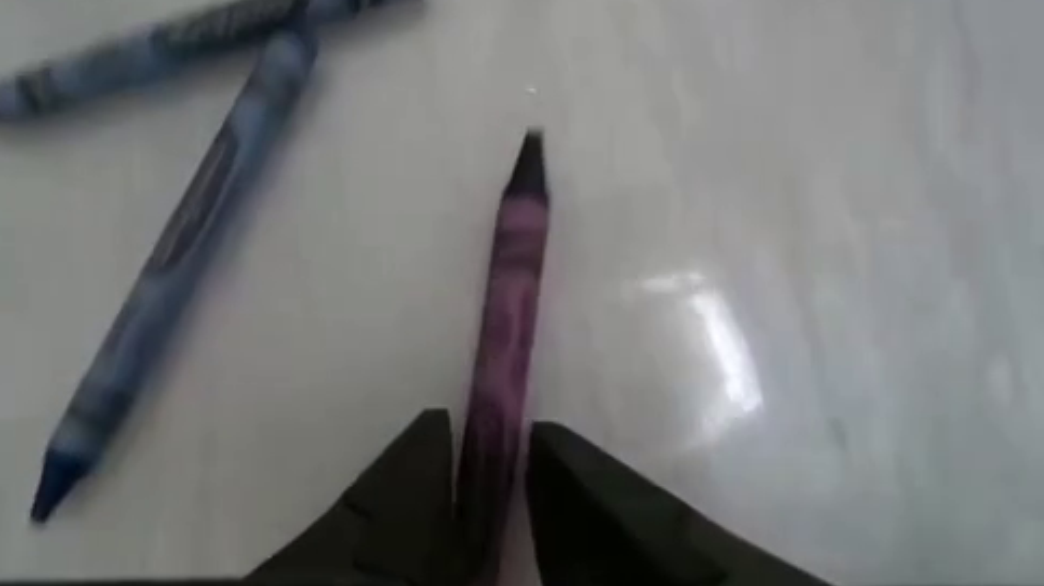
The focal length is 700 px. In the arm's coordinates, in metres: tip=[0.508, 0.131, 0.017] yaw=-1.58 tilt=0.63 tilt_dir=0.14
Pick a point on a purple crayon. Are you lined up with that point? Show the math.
Purple crayon: at (500, 301)
Spot straight below the gripper: (504, 443)
Gap right in the image ≈ 0.000 m
Gap up in the image ≈ 0.016 m
Image right, in the arm's axes = (cos(yaw), sin(yaw)) = (cos(-1.58), sin(-1.58)) = (-0.009, -1.000)
Image up, in the arm's axes = (-sin(yaw), cos(yaw)) = (1.000, -0.009)
Move = gap right × image right + gap up × image up = 0.000 × (-0.009, -1.000) + 0.016 × (1.000, -0.009) = (0.016, 0.000) m
Goal = tip + move = (0.508, 0.131) + (0.016, 0.000) = (0.524, 0.131) m
Distance to move = √(0.016² + 0.000²) = 0.016 m
Lined up (within 0.02 m)? 0.016 < 0.02, so yes
